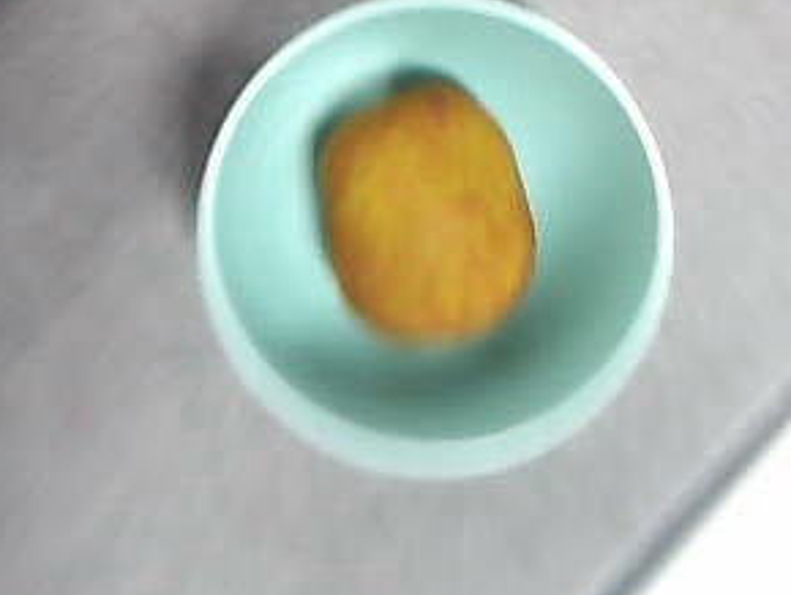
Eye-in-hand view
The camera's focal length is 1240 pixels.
Q: Between saying the bowl at pixel (260,312) is on the photo's right and saying it is on the photo's left, which is the mistake, the second or the first?
A: the first
Q: Which half of the photo should I crop off to remove the part of the bowl at pixel (260,312), right or left?
A: left
